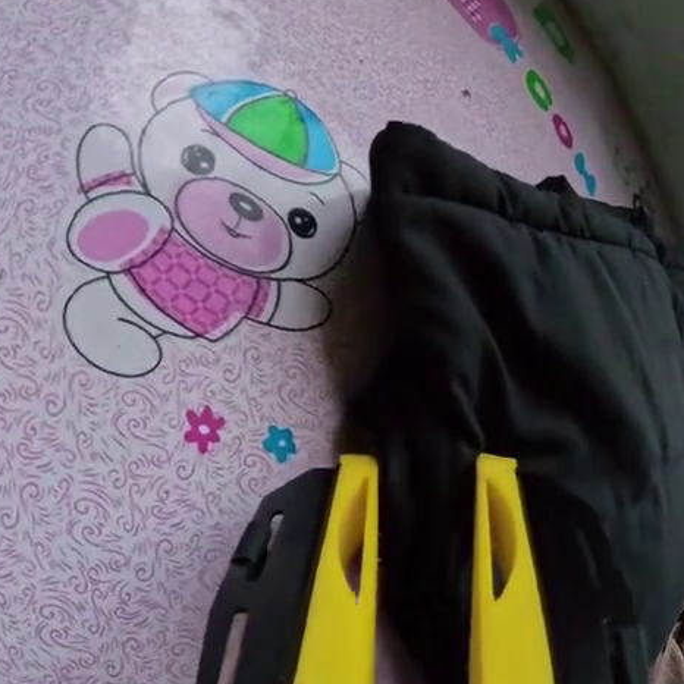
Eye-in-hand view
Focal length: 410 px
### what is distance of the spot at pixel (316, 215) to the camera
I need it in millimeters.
~147 mm.

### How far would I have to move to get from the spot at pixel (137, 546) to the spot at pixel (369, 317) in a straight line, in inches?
~4.2 in.

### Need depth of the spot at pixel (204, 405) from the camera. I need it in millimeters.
~116 mm.

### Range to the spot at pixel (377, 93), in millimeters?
~173 mm.

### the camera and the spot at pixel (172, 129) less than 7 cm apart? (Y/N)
N.

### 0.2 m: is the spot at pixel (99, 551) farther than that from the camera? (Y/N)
N.

